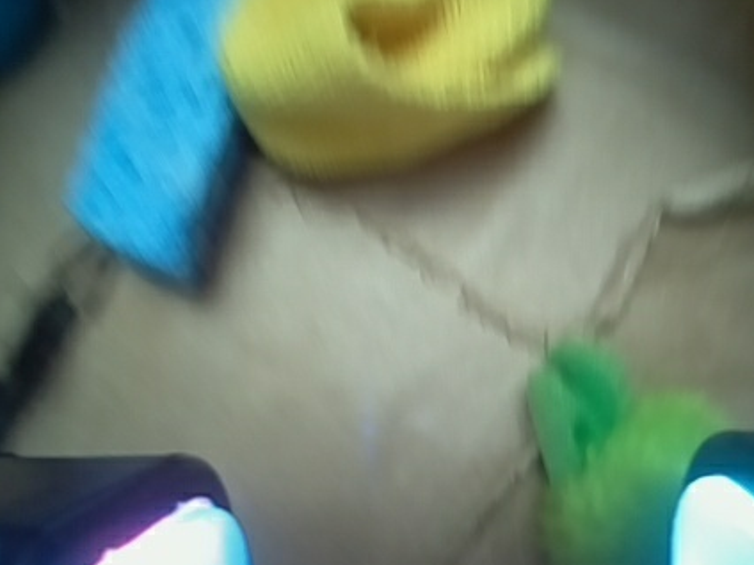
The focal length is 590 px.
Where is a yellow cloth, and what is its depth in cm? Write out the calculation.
Position in the image: (385, 39)
Endpoints: (230, 16), (548, 6)
Size in the image = √((548 - 230)² + (16 - 6)²) = 318 px
True size ≈ 6.1 cm
Depth = focal length × true size / size in the image = 590 × 6.1 / 318 = 11.3 cm
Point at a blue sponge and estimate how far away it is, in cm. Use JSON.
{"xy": [166, 150], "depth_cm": 11.2}
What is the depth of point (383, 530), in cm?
12.7
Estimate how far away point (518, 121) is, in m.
0.141
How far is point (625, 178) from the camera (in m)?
0.137
